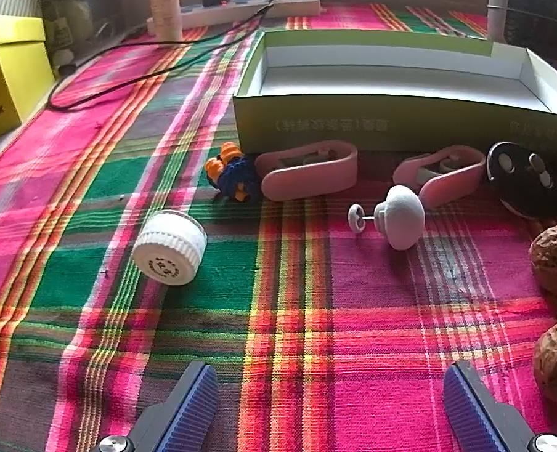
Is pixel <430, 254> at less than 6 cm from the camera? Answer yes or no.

no

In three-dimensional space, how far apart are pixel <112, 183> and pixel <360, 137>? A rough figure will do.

about 15 cm

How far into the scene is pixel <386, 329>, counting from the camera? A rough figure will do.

about 13 cm

